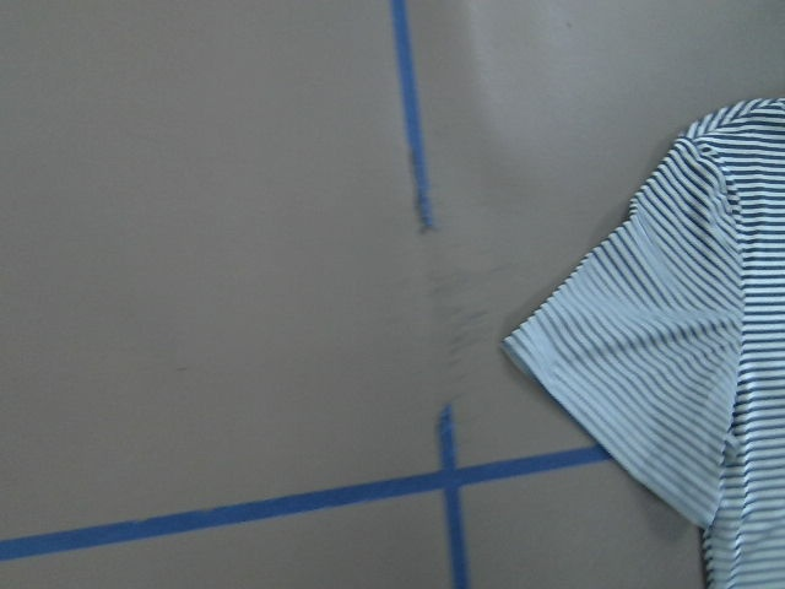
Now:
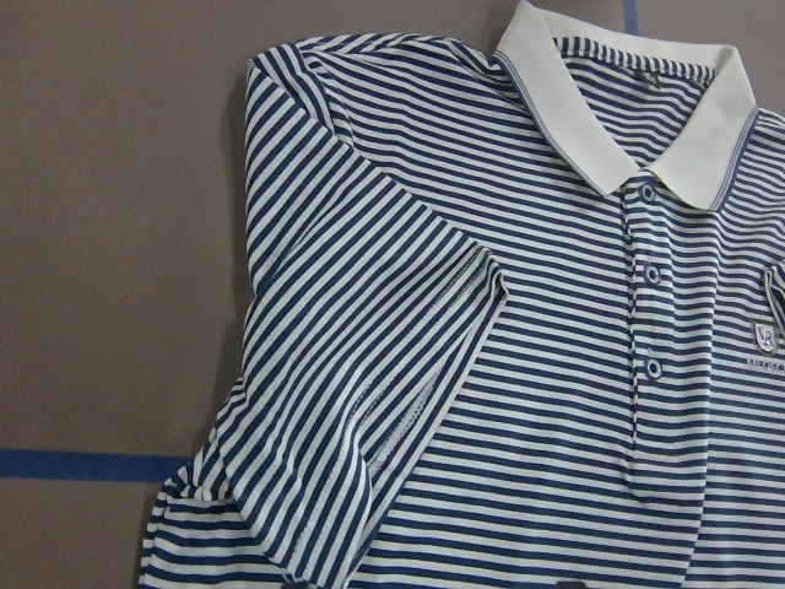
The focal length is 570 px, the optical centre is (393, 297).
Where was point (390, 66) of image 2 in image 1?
[743, 131]
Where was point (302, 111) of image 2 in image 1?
[710, 187]
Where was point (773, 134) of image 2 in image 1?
out of view
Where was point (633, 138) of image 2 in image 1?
out of view
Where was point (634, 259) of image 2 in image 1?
out of view
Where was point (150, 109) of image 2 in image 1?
[611, 210]
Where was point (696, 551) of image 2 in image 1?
out of view
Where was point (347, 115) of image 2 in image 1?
[731, 181]
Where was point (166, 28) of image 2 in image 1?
[600, 148]
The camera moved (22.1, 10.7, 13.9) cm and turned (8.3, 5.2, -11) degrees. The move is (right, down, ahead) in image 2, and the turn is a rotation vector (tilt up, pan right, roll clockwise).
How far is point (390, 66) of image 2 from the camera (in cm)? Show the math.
In image 1: (743, 131)
Lens distortion: small
With the camera's turn undone = (743, 131) rotated by (-8.3, -5.2, 11) degrees = (684, 282)
Disparity in x = 684 - 390 = 294 px
Pixels from centre = 684 - 393 = 291 px
Depth = (focal length × move right - pixels from centre × move ahead) / disparity = (570 × 22.1 - 291 × 13.9) / 294 = (12597 - 4044.9) / 294 = 8552.1 / 294 = 29.1 cm
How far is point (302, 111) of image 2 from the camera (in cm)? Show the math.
In image 1: (710, 187)
Lens distortion: small
With the camera's turn undone = (710, 187) rotated by (-8.3, -5.2, 11) degrees = (649, 327)
Disparity in x = 649 - 302 = 347 px
Pixels from centre = 649 - 393 = 256 px
Depth = (focal length × move right - pixels from centre × move ahead) / disparity = (570 × 22.1 - 256 × 13.9) / 347 = (12597 - 3558.4) / 347 = 9038.6 / 347 = 26.0 cm
